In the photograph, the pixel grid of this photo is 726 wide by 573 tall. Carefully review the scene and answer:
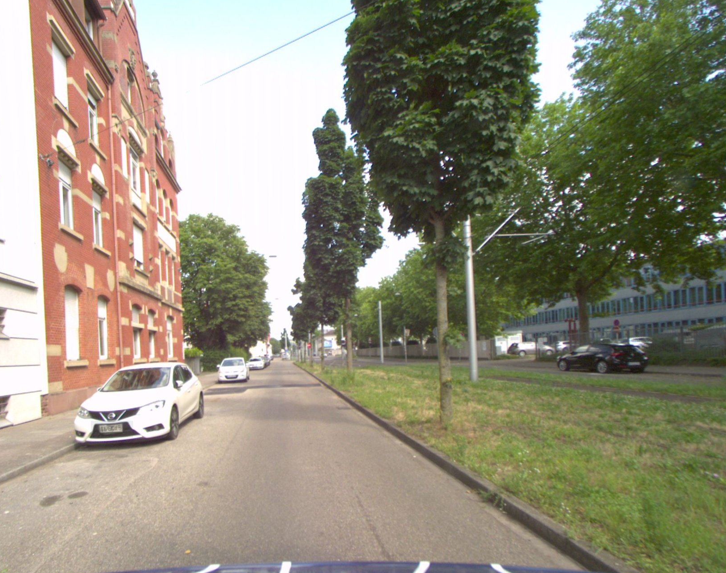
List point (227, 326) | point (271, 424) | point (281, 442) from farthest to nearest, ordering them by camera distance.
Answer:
point (227, 326) > point (271, 424) > point (281, 442)

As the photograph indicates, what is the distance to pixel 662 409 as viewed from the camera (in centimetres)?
933

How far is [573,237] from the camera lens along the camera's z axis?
2743 centimetres

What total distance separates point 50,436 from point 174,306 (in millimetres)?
16044

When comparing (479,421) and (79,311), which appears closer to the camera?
(479,421)

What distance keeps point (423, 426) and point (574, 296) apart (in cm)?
3276

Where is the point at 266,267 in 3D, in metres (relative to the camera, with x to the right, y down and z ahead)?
(-11.16, -2.15, 45.43)

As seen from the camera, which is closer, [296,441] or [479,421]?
[296,441]

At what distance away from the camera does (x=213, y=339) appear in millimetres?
44398

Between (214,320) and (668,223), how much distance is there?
34.2 metres

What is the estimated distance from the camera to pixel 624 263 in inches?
1154

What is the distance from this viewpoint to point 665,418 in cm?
861

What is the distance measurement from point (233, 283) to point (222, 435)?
38.8m

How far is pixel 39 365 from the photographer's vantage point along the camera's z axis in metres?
9.18

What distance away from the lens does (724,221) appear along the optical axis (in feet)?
81.0

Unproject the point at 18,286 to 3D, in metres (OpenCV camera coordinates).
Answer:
(-8.43, -0.12, 8.74)

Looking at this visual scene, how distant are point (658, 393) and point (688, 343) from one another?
16054mm

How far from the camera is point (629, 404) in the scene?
10.4m

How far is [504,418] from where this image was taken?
29.2 feet

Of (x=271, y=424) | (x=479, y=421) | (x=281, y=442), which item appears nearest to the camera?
(x=281, y=442)

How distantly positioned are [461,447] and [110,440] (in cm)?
573

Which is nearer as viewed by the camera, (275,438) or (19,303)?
(275,438)

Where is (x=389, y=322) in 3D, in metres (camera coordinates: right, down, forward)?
(3.22, 5.38, 61.28)
